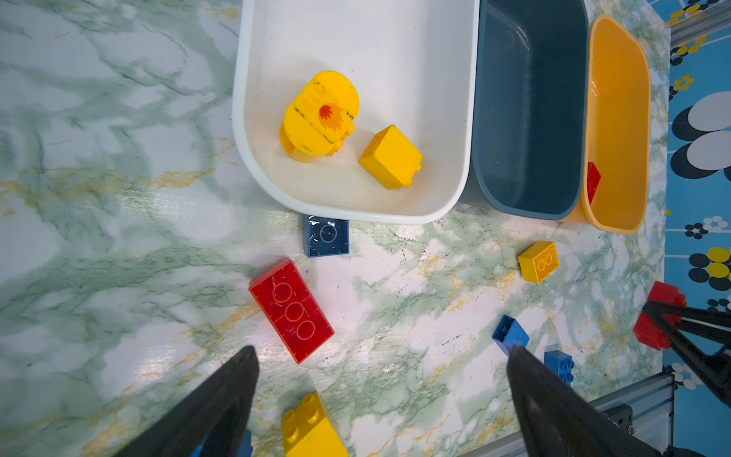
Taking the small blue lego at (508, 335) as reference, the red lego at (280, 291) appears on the left side in the photo.
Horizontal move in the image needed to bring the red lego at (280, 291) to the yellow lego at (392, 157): right.
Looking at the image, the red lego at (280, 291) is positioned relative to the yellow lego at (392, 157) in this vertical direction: down.
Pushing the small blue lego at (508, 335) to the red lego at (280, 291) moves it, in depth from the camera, closer
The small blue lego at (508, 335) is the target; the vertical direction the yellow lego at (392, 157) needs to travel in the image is down.
